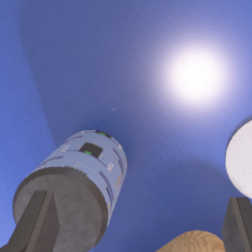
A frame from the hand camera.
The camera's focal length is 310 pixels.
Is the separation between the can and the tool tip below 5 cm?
No
